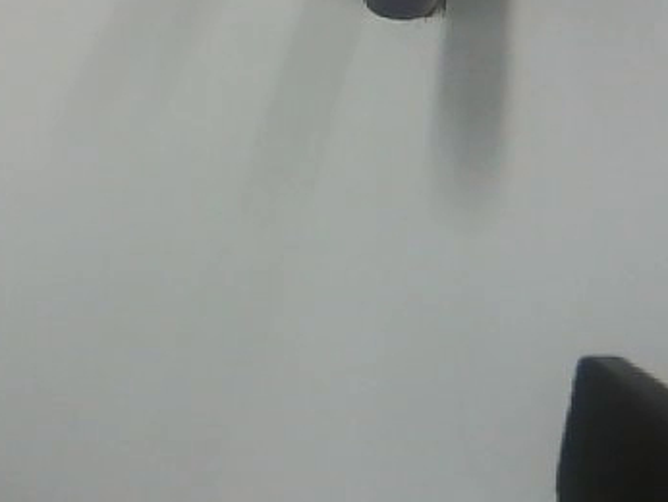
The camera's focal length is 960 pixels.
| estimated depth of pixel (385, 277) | 403 millimeters |
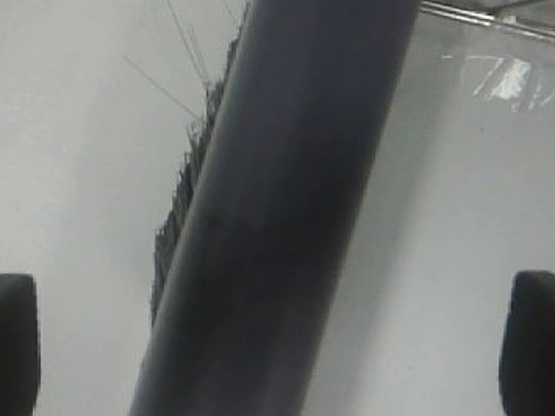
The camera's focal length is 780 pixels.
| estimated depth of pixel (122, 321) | 252 millimeters |
